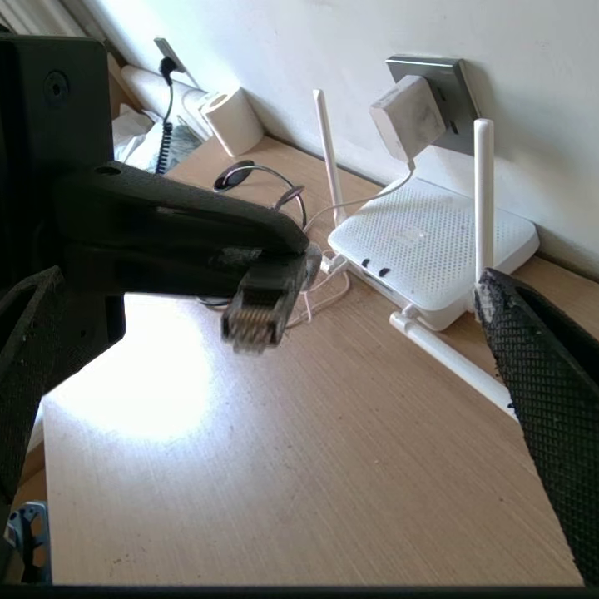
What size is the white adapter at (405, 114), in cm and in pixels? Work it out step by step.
True size ≈ 5.9 cm
Edges: (386, 92), (431, 143)
Apparent size = √((431 − 386)² + (143 − 92)²) = 68 px
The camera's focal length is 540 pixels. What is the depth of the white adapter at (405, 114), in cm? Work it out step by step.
Distance from the camera = focal length × true size ÷ apparent size = 540 × 5.9 ÷ 68 = 46.9 cm
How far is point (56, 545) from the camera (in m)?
0.564
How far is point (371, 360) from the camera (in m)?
0.489
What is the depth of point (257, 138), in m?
1.044
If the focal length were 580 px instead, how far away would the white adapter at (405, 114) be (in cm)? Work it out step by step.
Distance from the camera = focal length × true size ÷ apparent size = 580 × 5.9 ÷ 68 = 50.3 cm
